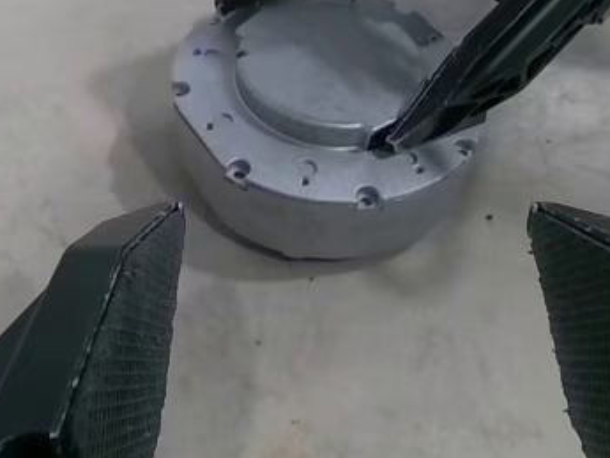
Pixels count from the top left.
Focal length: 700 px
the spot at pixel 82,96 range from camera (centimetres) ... 23
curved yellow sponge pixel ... no curved yellow sponge in view
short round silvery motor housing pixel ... 319,184
